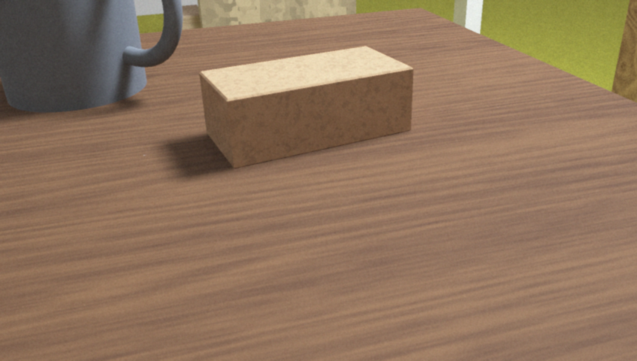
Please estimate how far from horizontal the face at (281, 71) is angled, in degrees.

0°

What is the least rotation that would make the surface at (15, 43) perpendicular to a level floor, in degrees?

1°

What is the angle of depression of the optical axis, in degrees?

27°

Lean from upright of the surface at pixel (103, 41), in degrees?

1°

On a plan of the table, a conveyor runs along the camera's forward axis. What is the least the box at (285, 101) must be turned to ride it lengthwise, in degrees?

66°

